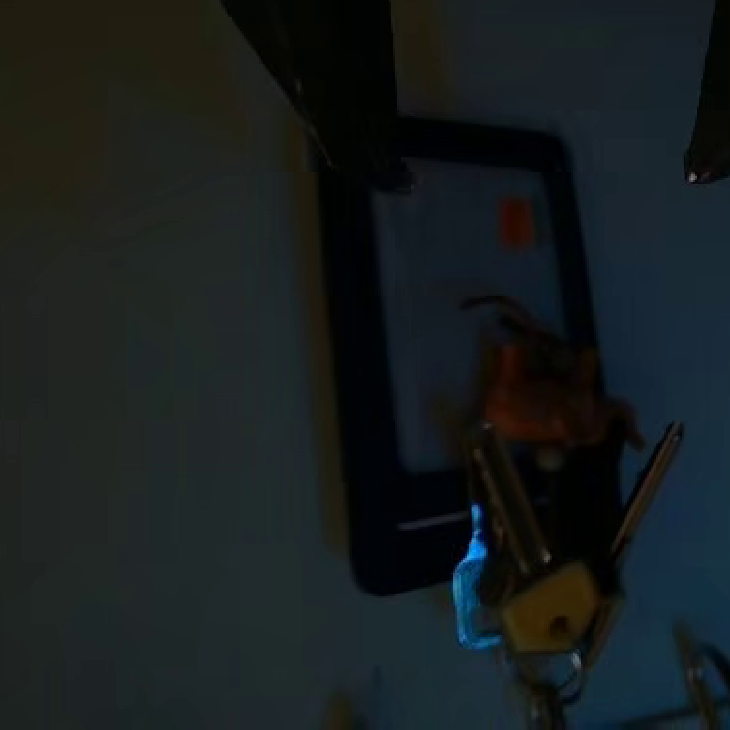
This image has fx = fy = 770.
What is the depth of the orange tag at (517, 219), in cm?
18.5
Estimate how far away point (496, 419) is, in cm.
14.5
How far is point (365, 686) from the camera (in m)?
0.14
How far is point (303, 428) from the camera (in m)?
0.14
